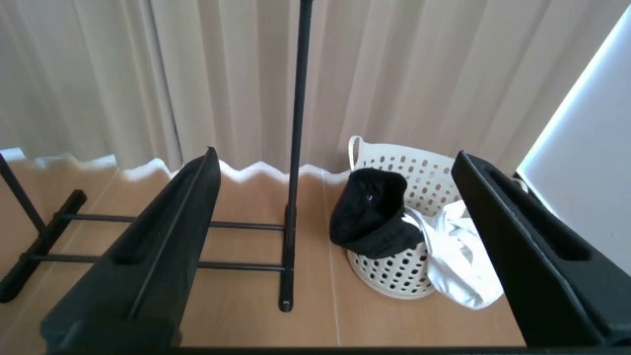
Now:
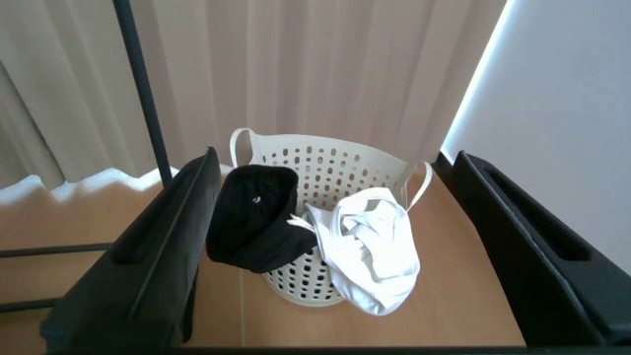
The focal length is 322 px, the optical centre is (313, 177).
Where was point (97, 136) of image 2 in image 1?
[214, 131]
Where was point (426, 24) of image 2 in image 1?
[521, 53]
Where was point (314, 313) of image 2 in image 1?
[397, 304]
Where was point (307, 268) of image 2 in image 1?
[405, 262]
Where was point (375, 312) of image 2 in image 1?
[470, 305]
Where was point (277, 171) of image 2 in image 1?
[389, 175]
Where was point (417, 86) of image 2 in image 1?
[503, 109]
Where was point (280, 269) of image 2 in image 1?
[379, 260]
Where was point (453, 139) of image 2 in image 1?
[530, 161]
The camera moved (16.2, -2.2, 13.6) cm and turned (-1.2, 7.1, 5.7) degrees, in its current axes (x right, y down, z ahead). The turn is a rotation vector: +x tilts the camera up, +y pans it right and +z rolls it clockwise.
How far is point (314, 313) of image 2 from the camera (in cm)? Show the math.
Same point in image 1: (397, 304)
Lens distortion: small
Without the rotation = (397, 304) rotated by (1.2, -7.1, -5.7) degrees = (366, 286)
Shift in x = 366 - 314 = 52 px
Pixels from centre = 366 - 313 = 53 px
Depth = (focal length * move right - pixels from centre * move ahead) / shift = (322 * 16.2 - 53 * 13.6) / 52 = (5216.4 - 720.8) / 52 = 4495.6 / 52 = 86.5 cm
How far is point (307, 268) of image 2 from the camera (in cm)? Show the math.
Same point in image 1: (405, 262)
Lens distortion: small
Without the rotation = (405, 262) rotated by (1.2, -7.1, -5.7) degrees = (370, 245)
Shift in x = 370 - 307 = 63 px
Pixels from centre = 370 - 313 = 57 px
Depth = (focal length * move right - pixels from centre * move ahead) / shift = (322 * 16.2 - 57 * 13.6) / 63 = (5216.4 - 775.2) / 63 = 4441.2 / 63 = 70.5 cm
